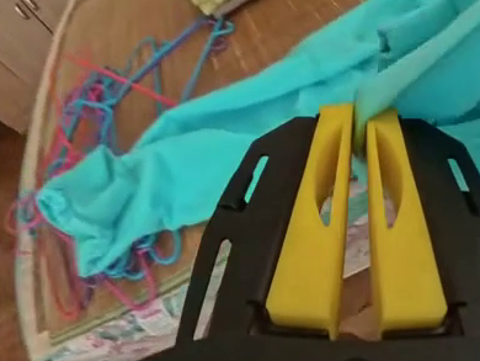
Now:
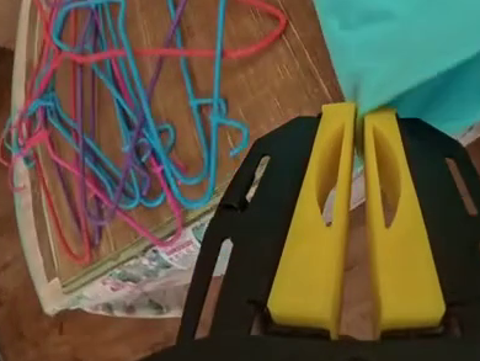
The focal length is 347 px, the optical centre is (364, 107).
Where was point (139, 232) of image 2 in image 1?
[121, 298]
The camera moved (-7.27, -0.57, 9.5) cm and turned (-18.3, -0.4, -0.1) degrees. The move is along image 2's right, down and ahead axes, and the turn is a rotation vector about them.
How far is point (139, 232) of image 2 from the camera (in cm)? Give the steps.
Match in image 1: (121, 298)
Lens distortion: too large to triangulate
Estimated depth: about 30.0 cm
